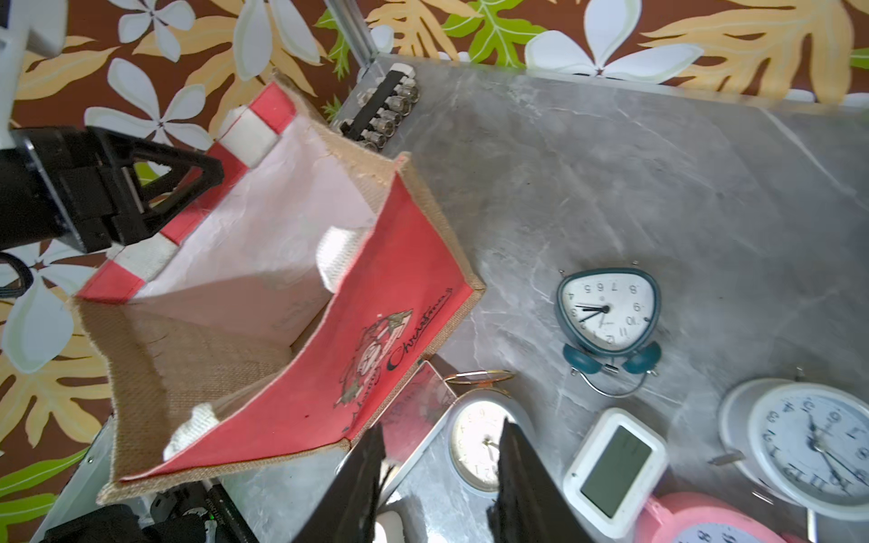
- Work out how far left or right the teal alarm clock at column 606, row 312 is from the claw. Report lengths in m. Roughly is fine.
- 0.16 m to the right
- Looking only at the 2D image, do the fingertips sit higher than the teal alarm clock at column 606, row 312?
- no
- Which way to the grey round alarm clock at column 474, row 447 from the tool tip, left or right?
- right
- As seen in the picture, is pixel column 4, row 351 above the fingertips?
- yes
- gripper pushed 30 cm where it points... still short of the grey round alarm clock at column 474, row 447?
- no
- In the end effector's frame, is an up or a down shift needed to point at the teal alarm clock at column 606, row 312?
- down
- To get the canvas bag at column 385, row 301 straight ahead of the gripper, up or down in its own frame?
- down
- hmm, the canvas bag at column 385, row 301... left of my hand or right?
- left
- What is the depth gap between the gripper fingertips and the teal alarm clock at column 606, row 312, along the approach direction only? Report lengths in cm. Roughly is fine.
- 18 cm
